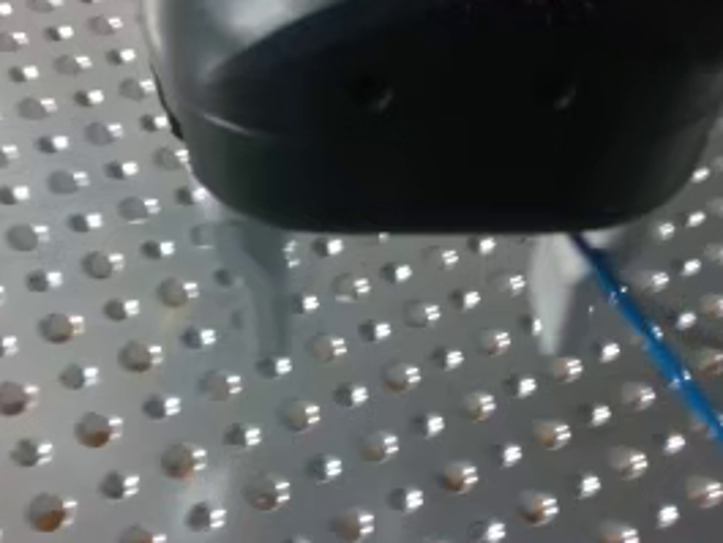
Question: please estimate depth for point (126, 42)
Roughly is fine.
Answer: That's 26 cm.

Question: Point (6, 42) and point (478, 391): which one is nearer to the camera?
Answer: Should be point (478, 391).

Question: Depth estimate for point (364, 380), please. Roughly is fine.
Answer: Somewhere near 20 cm.

